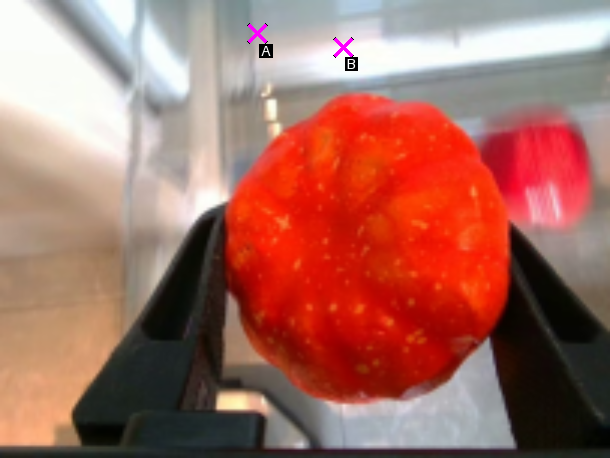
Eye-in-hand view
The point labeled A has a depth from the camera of 38.0 cm.
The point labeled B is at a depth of 38.5 cm.
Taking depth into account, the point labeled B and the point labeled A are 8.0 cm apart.
